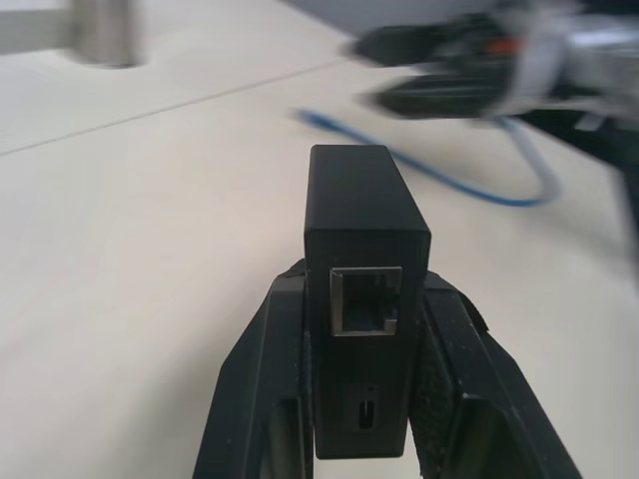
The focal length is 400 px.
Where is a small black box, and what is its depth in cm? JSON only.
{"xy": [366, 235], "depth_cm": 6.5}
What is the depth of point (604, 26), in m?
0.245
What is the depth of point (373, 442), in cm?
8.1
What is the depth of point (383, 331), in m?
0.070
